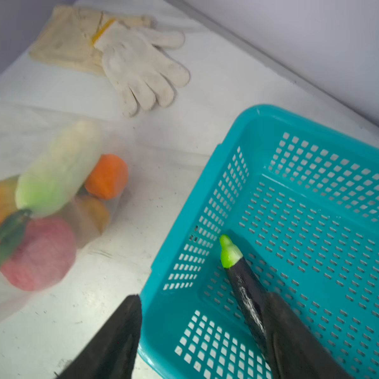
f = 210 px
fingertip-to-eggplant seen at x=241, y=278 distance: 0.180 m
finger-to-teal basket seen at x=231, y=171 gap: 0.169 m
